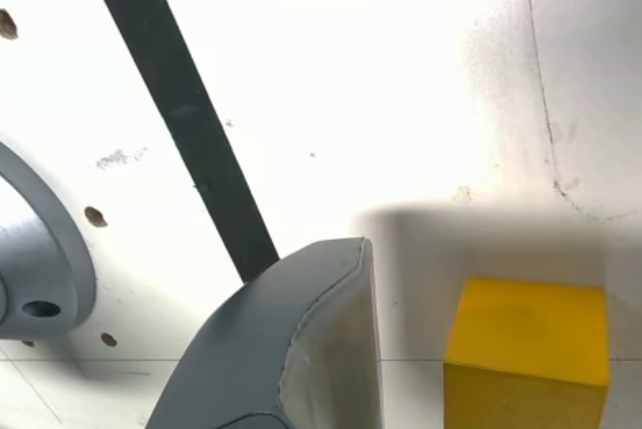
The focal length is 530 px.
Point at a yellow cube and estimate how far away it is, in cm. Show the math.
Position in the image: (525, 380)
Edges: (445, 360), (607, 387)
Span in the image = sqrt((607 - 445)^2 + (387 - 360)^2) = 164 px
Actual span: about 3.9 cm
Depth = focal length * actual span / span in the image = 530 * 3.9 / 164 = 12.6 cm
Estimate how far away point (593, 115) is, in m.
0.127
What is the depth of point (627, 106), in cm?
12.4
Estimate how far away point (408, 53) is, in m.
0.132
